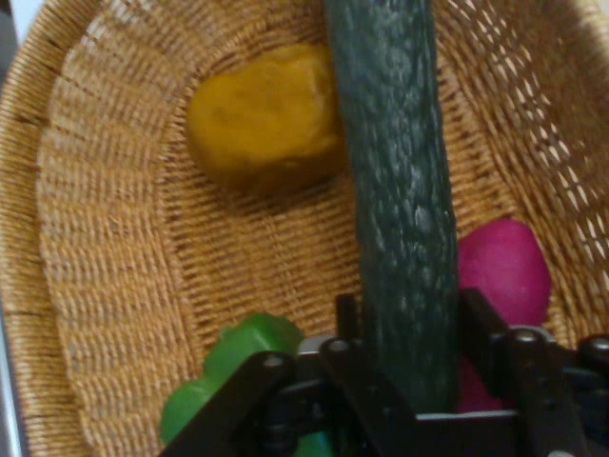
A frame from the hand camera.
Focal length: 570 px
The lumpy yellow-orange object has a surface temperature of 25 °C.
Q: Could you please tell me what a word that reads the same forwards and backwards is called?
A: It is called a palindrome
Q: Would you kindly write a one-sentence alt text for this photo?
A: A black gripper reaches into a woven basket holding a long dark green cucumber-like item and other colourful, produce-like objects.
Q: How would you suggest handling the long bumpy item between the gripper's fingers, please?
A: Grip it gently but firmly
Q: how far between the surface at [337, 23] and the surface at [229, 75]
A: 9.1 cm
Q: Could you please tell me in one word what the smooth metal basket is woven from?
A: Wicker
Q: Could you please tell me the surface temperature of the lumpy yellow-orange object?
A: The lumpy yellow-orange object has a surface temperature of 25 °C.
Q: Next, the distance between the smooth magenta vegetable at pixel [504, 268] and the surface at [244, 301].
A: 13.1 cm
